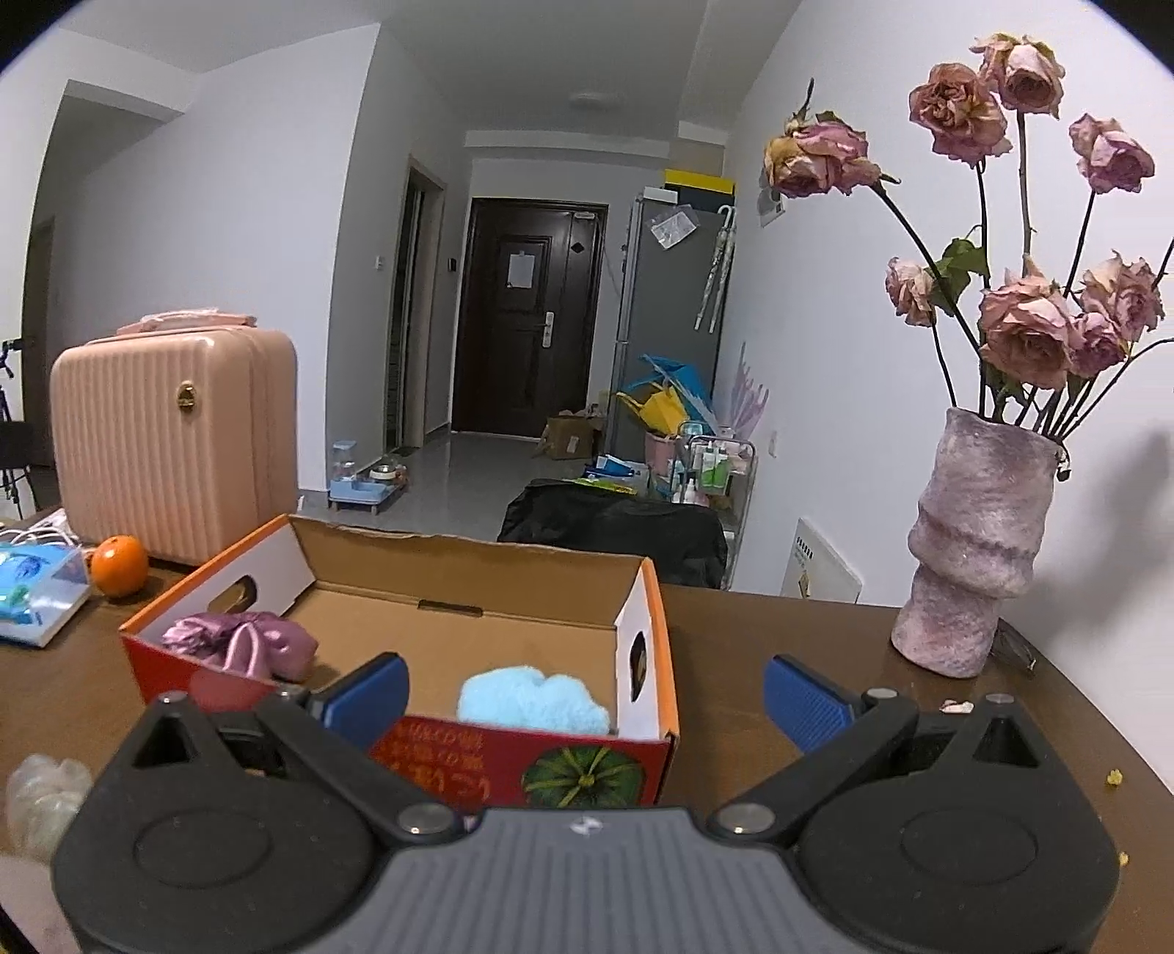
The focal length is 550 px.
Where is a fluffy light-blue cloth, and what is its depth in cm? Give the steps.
Position in the image: (532, 701)
Edge pixels: (460, 691), (602, 706)
Size in pixels = √((602 - 460)² + (706 - 691)²) = 143 px
Actual size ≈ 8.6 cm
Depth = focal length × actual size / size in pixels = 550 × 8.6 / 143 = 33.1 cm
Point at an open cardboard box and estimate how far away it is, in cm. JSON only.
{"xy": [469, 558], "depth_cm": 44.3}
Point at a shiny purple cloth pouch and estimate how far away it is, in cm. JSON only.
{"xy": [242, 642], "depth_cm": 27.0}
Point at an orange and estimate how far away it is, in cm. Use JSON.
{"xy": [119, 565], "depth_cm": 35.9}
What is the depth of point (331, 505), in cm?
270.8
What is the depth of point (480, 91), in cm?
278.8
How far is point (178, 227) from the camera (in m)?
2.092
